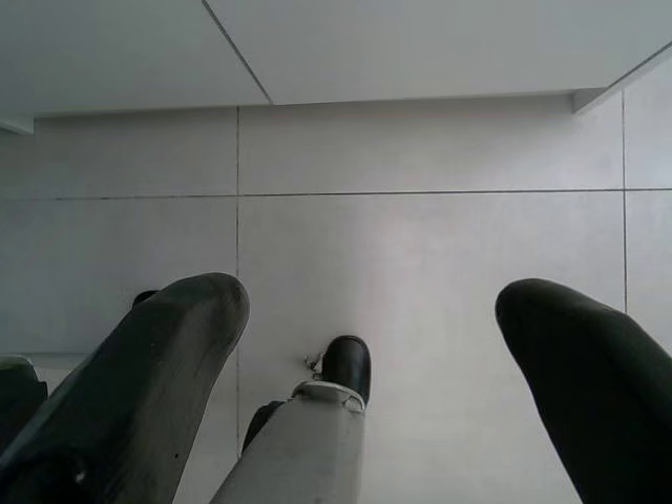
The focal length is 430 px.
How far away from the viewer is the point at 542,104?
0.60 metres

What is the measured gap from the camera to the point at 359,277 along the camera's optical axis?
637mm

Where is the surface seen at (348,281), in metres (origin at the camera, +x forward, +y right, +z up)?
(0.638, 0.017, -0.052)

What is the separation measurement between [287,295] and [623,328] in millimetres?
591

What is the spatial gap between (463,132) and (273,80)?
282 millimetres

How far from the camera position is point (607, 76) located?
0.52 m

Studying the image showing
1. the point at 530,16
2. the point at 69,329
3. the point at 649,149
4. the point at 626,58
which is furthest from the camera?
the point at 69,329

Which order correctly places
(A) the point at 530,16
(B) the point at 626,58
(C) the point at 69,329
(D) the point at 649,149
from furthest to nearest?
(C) the point at 69,329 > (D) the point at 649,149 > (B) the point at 626,58 > (A) the point at 530,16

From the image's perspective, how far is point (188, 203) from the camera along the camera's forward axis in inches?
26.49

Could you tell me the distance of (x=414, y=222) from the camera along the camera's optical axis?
0.62 meters

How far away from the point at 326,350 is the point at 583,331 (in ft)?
1.92

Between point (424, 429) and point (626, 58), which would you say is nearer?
point (626, 58)

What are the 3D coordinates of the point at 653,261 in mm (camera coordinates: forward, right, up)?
(600, 447, -21)

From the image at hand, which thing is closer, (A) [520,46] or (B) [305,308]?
(A) [520,46]

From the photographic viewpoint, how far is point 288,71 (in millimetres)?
480

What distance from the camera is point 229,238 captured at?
663 mm

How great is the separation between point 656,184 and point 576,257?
0.15 metres

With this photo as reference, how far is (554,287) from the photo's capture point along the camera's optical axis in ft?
0.31

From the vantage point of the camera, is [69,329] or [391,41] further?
[69,329]

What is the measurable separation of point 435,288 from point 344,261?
0.453 feet

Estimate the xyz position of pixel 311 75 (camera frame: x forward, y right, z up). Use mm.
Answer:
(493, -29, 199)

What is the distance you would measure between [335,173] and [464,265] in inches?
9.15

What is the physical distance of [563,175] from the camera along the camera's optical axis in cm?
60.6
